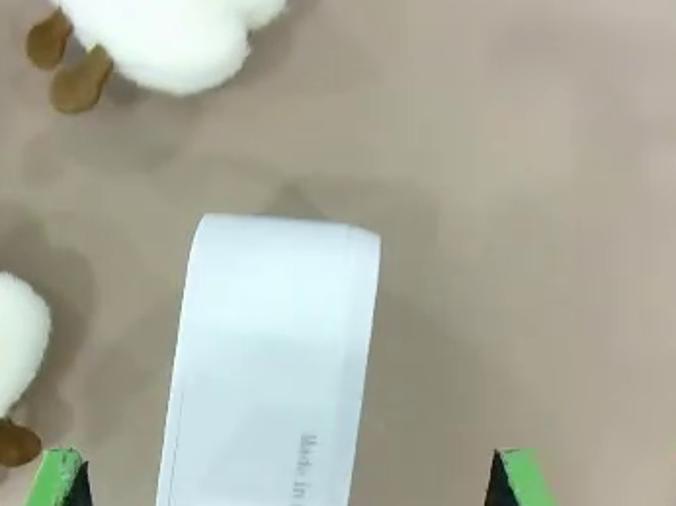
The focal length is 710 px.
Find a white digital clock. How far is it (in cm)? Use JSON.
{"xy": [264, 393], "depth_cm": 16.7}
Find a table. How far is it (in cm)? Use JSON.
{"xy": [516, 100], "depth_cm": 24.1}
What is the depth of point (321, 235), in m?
0.17
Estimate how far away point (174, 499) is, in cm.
16.6
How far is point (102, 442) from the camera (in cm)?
24.0
